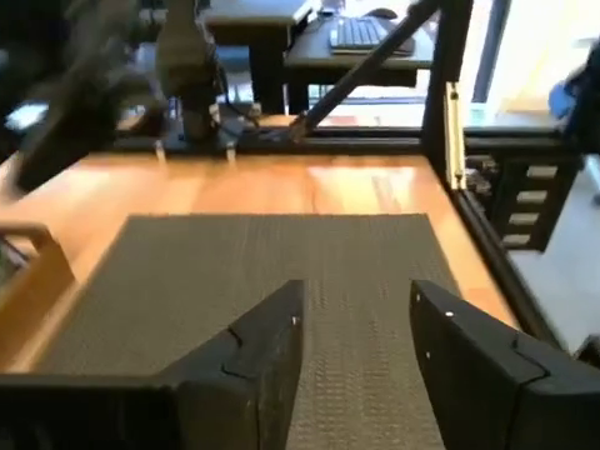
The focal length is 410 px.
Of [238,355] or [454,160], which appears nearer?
[238,355]

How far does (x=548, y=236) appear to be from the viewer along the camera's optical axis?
0.694 meters

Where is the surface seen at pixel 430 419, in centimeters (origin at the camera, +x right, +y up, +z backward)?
(9.3, -13.8, -28.1)

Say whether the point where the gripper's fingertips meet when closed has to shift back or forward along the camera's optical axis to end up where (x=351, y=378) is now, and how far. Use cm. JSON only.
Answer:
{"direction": "forward", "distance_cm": 20.2}

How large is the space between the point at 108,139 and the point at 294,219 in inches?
9.54

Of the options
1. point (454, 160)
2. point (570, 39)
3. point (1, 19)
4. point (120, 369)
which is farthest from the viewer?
point (570, 39)

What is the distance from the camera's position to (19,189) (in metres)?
0.268

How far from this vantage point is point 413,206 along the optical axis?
0.518 m

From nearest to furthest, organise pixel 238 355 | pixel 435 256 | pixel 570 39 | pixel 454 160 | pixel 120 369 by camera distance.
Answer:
pixel 238 355
pixel 120 369
pixel 435 256
pixel 454 160
pixel 570 39

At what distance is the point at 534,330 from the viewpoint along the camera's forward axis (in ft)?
1.096

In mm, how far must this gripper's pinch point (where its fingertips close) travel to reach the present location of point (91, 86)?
264

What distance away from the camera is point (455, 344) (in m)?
0.074

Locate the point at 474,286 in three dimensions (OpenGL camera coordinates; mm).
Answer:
(171, -61, -391)

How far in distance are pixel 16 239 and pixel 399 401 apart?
14.06 inches

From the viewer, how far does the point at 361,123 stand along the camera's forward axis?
2.325ft

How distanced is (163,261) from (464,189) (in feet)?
1.298

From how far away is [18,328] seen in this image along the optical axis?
1.074 ft

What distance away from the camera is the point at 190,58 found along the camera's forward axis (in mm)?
558

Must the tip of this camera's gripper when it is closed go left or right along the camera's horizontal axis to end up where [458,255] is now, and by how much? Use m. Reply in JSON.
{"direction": "right", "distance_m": 0.158}

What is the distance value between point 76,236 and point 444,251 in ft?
1.366

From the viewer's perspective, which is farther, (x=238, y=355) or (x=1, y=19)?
(x=1, y=19)

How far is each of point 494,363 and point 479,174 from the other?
2.172ft

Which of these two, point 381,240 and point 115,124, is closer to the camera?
point 115,124

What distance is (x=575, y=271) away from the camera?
1589 millimetres

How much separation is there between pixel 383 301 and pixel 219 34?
0.732 meters

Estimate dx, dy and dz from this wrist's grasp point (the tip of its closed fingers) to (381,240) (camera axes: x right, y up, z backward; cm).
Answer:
(8.0, 0.3, -34.8)

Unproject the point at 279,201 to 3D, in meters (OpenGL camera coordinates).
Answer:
(-0.026, 0.030, -0.530)
